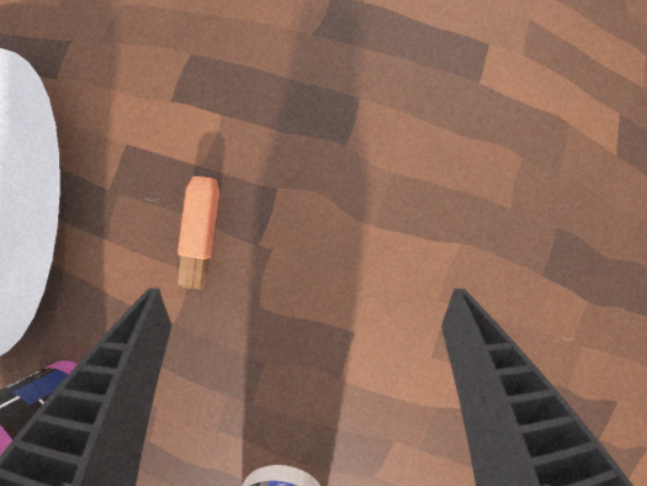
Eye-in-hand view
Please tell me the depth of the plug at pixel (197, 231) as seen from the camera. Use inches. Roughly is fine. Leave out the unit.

7

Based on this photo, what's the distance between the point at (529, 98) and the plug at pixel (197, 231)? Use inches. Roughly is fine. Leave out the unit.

7

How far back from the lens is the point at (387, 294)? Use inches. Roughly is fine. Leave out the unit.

7

